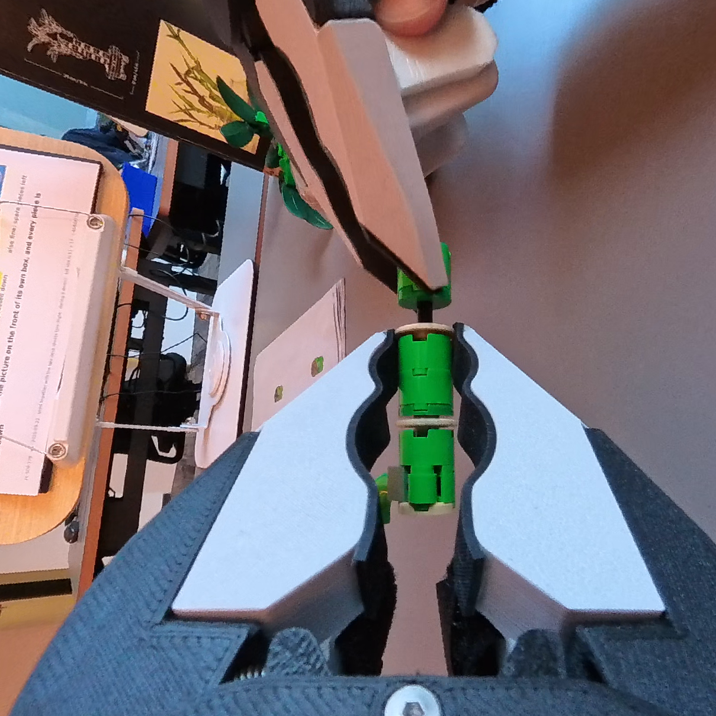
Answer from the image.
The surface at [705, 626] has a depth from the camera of 0.054 metres.
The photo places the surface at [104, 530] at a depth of 1.563 metres.
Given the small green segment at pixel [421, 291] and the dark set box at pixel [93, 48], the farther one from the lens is the dark set box.
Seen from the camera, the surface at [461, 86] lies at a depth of 0.135 metres.
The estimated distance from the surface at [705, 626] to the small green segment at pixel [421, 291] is 0.100 metres.
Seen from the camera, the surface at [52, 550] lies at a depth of 3.995 metres.
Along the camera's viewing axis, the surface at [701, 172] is 0.130 metres out.
